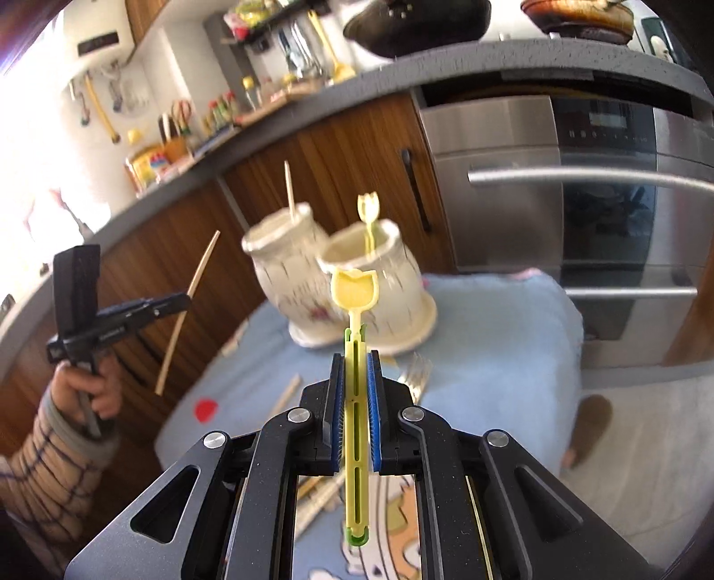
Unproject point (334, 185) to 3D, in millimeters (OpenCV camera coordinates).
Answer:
(-43, -201, 474)

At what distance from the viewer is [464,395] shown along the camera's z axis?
21.4cm

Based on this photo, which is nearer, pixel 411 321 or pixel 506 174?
pixel 411 321

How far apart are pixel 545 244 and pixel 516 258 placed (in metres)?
0.062

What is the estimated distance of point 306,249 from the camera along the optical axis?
257 mm

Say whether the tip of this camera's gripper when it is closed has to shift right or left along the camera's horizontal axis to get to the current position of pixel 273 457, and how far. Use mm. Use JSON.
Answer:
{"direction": "left", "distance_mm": 22}

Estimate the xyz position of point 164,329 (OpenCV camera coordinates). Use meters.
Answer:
(-0.393, 0.071, 0.456)

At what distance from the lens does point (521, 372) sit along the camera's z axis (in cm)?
20.6

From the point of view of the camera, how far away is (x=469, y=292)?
0.991ft

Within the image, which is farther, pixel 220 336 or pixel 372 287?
pixel 220 336

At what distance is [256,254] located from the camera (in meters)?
0.253

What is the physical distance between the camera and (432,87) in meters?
0.315

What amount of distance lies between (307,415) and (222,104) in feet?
3.503

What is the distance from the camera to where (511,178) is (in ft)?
0.995

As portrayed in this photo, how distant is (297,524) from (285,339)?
0.787ft

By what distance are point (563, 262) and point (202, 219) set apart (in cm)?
73.4

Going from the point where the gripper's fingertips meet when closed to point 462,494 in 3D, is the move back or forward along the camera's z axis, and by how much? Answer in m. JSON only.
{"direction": "back", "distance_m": 0.085}

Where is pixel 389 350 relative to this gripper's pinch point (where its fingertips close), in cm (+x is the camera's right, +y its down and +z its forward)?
(3.0, 1.8, 13.2)

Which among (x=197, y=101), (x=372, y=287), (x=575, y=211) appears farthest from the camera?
(x=197, y=101)

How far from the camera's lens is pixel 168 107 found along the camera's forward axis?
0.727 metres

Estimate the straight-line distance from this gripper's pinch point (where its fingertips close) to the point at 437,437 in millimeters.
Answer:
69

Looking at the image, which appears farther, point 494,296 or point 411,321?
point 494,296

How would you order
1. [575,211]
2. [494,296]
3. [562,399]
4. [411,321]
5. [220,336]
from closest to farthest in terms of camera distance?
[562,399]
[411,321]
[494,296]
[575,211]
[220,336]

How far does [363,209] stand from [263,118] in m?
0.296

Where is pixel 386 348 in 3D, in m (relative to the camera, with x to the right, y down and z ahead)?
(0.028, 0.052, 0.264)

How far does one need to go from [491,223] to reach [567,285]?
0.610ft

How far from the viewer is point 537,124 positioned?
264 millimetres
